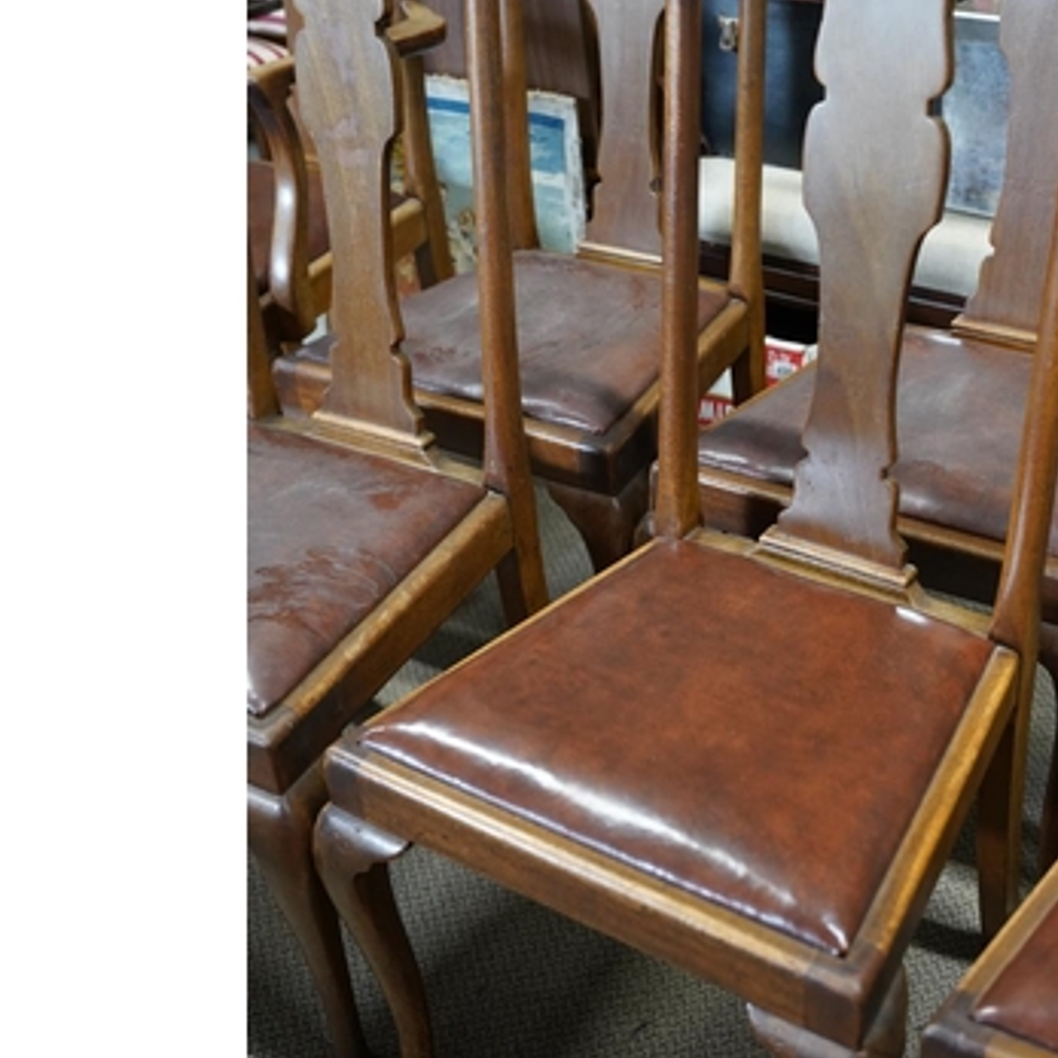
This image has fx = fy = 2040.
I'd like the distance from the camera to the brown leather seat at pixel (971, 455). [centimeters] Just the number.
187.8

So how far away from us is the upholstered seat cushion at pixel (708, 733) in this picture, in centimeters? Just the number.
157.4

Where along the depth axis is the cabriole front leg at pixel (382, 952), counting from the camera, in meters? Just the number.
1.724

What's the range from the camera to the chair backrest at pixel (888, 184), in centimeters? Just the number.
159.3

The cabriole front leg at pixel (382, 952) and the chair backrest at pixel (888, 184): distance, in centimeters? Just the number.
76.4

